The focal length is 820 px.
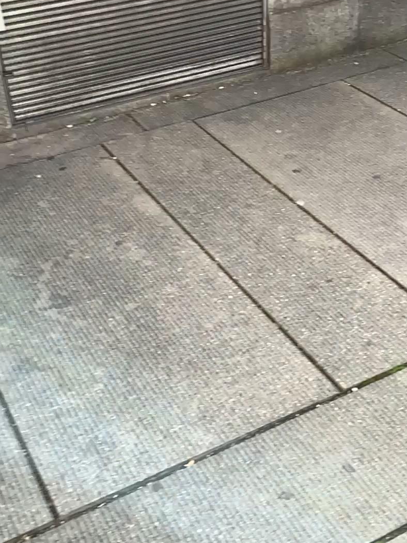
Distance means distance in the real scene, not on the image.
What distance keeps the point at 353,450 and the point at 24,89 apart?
6.97 ft

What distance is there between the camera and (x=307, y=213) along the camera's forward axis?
2.73 metres

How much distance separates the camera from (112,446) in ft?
6.33

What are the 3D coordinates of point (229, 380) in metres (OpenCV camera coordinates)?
(0.07, 0.28, 2.09)

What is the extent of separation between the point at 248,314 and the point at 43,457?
707mm

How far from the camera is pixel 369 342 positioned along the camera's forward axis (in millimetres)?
2171

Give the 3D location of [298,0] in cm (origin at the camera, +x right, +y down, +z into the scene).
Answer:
(43, -121, 370)

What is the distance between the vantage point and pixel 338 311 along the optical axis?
2.29m

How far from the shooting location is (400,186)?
112 inches

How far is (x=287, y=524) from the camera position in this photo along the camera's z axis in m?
1.71

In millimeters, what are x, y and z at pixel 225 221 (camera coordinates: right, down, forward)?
(73, -164, 2724)

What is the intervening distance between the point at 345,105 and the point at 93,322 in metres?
1.64

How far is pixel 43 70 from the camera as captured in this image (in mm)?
3325

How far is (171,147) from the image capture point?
3.19 metres

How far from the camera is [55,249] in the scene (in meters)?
2.67
